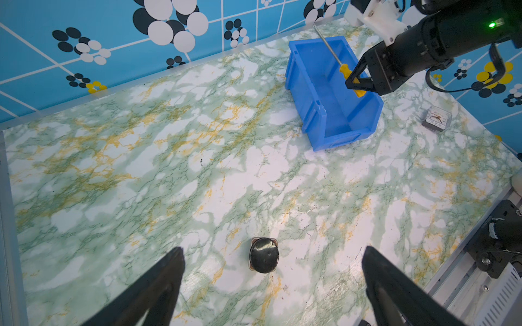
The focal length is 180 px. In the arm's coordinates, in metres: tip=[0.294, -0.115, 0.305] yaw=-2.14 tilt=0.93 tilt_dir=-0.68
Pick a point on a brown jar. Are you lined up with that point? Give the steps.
Brown jar: pixel (264, 256)
Spot straight below the gripper: (249, 253)
Gap right in the picture ~ 0.021 m
Gap up in the picture ~ -0.003 m
Picture right, in the arm's axes = (cos(yaw), sin(yaw)) = (cos(-2.14), sin(-2.14)) = (-0.539, -0.842)
Picture up, in the arm's axes = (-sin(yaw), cos(yaw)) = (0.842, -0.539)
Move = gap right * picture right + gap up * picture up = 0.021 * (-0.539, -0.842) + (-0.003) * (0.842, -0.539) = (-0.014, -0.016) m
Goal = tip + move = (0.294, -0.115) + (-0.014, -0.016) = (0.280, -0.131) m
Distance to move = sqrt((-0.014)**2 + (-0.016)**2) = 0.021 m
Lined up (within 0.02 m)? 0.021 >= 0.02, so no
